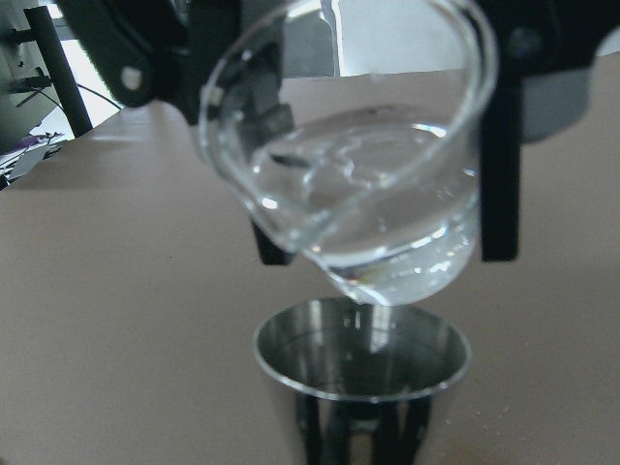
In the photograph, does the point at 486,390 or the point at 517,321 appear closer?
the point at 486,390

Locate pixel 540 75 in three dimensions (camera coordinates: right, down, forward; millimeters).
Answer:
(49, -34, 96)

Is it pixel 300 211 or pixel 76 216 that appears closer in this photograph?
pixel 300 211

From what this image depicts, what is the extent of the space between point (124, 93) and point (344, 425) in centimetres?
11.6

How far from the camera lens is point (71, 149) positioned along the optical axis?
83.7 centimetres

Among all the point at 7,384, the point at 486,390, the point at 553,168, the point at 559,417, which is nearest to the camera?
the point at 559,417

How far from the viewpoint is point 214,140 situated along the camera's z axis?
0.408 feet

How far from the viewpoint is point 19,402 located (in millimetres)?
333

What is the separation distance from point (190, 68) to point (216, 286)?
0.34 metres

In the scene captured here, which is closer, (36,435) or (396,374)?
(396,374)

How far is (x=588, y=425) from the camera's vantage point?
274 millimetres

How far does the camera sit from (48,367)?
36.1 centimetres

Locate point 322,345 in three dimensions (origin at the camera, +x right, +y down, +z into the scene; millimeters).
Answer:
(5, 51, 209)

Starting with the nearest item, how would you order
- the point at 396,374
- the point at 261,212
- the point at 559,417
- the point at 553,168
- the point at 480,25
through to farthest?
the point at 480,25 < the point at 261,212 < the point at 396,374 < the point at 559,417 < the point at 553,168

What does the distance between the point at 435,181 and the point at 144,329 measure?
1.024 feet

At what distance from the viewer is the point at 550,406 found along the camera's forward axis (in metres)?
0.29

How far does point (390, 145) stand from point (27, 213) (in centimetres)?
62.4

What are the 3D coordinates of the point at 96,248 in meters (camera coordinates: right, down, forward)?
(-0.244, 0.015, 0.514)

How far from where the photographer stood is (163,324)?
0.39m

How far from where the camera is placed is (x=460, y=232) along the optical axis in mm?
183

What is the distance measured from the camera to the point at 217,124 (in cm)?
12.3

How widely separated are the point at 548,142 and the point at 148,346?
23.45 inches

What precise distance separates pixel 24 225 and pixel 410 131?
587 mm
